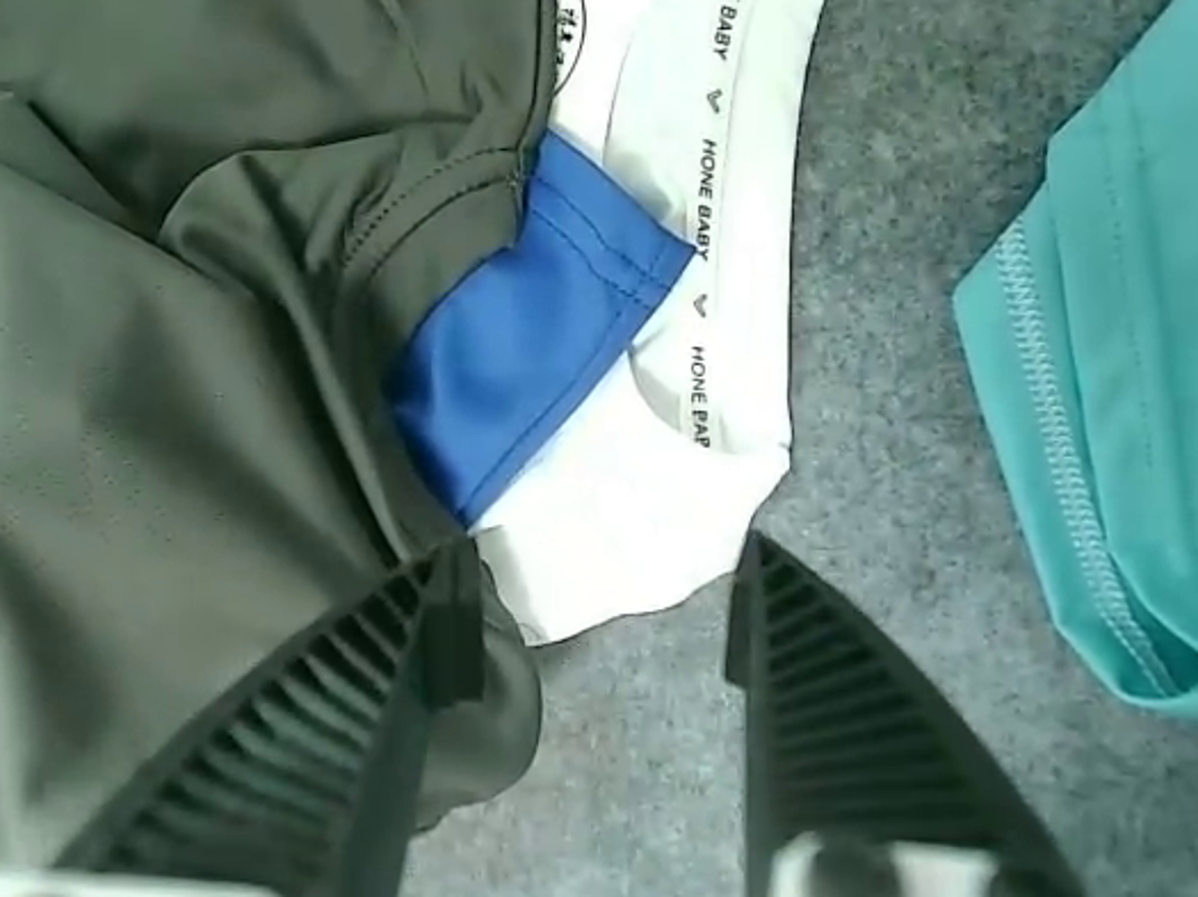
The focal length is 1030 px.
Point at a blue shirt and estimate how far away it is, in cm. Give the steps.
Location: (519, 322)
Endpoints: (417, 467), (622, 190)
Apparent span = sqrt((622 - 417)^2 + (467 - 190)^2) = 345 px
Physical span ≈ 8.1 cm
Depth = focal length * physical span / apparent span = 1030 * 8.1 / 345 = 24.2 cm
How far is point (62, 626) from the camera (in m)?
0.202
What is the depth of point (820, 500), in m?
0.253
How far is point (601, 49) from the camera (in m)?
0.246
